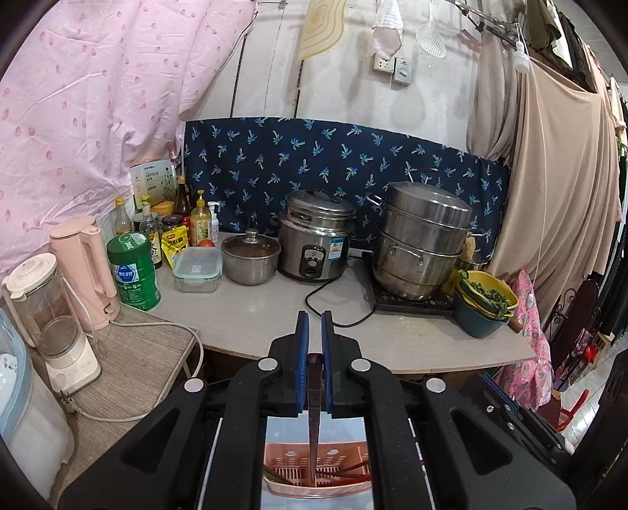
1. will need to grip the small pot at (x=249, y=255), how wide is it
In m, please.
0.171
2. Checking: how far is the small pot at (x=249, y=255) from the rice cooker at (x=317, y=222)? In m, please.
0.220
3. What's the depth to the rice cooker? In m, please.
0.702
